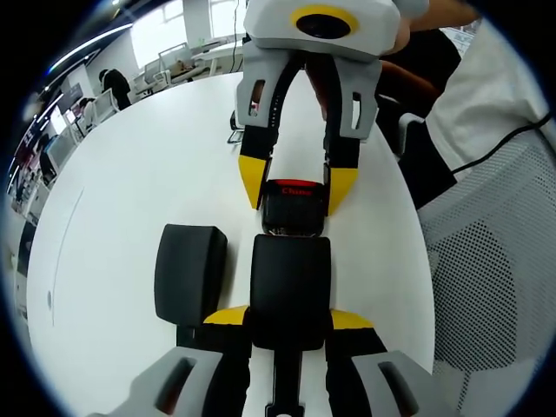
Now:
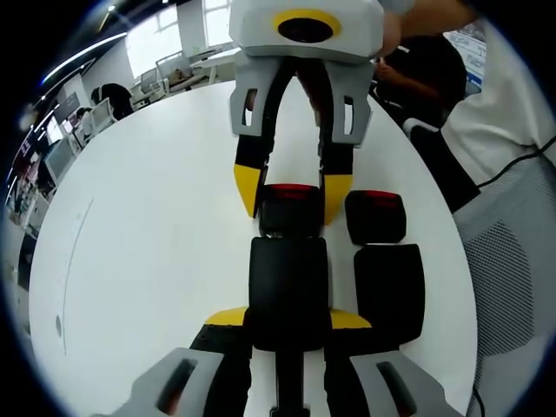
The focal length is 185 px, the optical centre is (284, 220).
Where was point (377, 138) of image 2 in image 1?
hidden
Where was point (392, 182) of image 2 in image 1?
hidden
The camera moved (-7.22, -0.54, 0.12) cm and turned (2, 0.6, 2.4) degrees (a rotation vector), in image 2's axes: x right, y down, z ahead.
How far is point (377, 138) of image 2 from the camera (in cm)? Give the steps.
Same point in image 1: hidden, so can't triangulate
Depth ≈ 23.7 cm
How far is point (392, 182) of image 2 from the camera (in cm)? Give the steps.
Same point in image 1: hidden, so can't triangulate
Depth ≈ 19.1 cm
